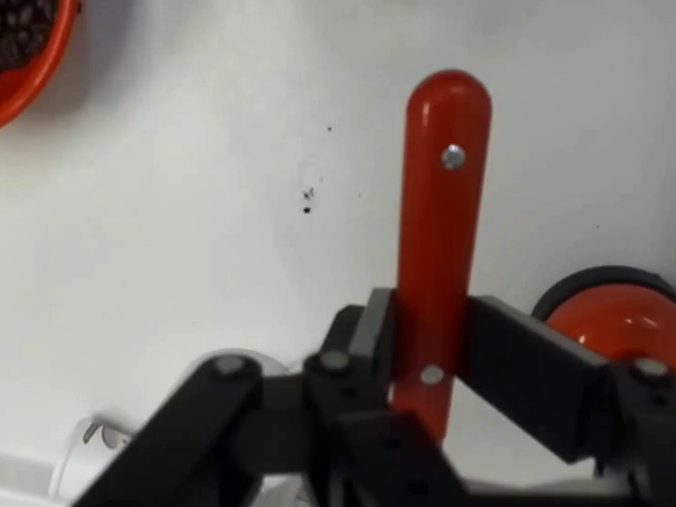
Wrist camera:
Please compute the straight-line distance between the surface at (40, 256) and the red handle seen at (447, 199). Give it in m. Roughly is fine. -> ~0.28 m.
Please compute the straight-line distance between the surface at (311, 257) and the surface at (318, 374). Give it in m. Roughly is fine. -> ~0.21 m.
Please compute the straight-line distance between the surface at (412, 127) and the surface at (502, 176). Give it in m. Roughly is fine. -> ~0.17 m.
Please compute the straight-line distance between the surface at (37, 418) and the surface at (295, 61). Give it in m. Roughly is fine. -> ~0.26 m.
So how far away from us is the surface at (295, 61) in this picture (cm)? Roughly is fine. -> ~30 cm.
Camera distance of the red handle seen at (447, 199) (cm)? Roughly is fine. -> ~15 cm.
